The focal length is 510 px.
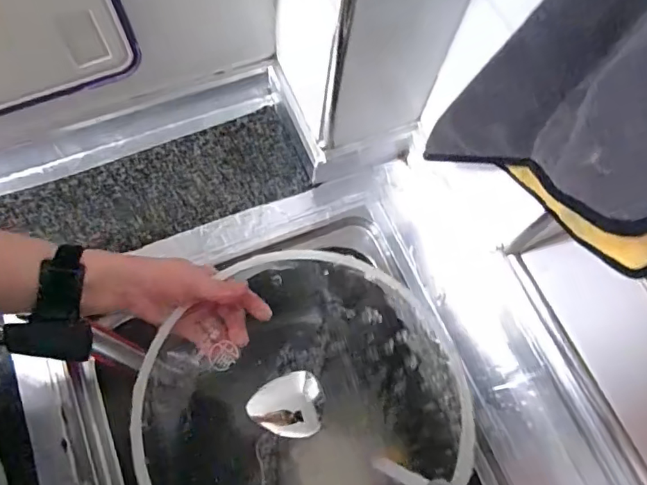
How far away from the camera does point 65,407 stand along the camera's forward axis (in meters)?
0.511

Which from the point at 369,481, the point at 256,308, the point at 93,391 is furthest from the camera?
the point at 93,391

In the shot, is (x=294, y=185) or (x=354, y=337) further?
(x=294, y=185)

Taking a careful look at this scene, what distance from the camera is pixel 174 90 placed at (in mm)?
623

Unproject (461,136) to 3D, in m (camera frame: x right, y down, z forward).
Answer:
(0.123, -0.095, 0.476)

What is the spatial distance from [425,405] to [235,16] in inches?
18.32

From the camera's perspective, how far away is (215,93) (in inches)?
25.72

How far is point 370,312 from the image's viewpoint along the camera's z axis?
0.481m

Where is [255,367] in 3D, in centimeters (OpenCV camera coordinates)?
(-6.2, 11.4, 45.6)

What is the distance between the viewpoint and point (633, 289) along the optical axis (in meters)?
0.532

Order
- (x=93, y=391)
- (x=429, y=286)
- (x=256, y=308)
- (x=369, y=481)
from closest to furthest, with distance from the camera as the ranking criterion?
1. (x=369, y=481)
2. (x=256, y=308)
3. (x=93, y=391)
4. (x=429, y=286)

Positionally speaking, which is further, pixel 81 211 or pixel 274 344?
pixel 81 211

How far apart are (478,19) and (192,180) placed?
1.182 ft

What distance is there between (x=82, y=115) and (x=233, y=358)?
350mm

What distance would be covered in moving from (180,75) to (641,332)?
57.6 cm

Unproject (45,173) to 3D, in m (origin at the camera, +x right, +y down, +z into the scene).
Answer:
(-0.345, -0.085, 0.617)

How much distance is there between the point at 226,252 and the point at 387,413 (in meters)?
0.265

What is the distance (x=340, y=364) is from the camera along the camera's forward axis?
1.485 ft

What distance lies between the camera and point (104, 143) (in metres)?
0.634

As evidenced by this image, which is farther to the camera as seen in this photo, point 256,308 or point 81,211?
point 81,211

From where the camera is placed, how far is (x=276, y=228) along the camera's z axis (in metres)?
0.608

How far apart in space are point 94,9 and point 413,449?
1.629 feet

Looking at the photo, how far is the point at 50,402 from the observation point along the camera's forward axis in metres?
0.505
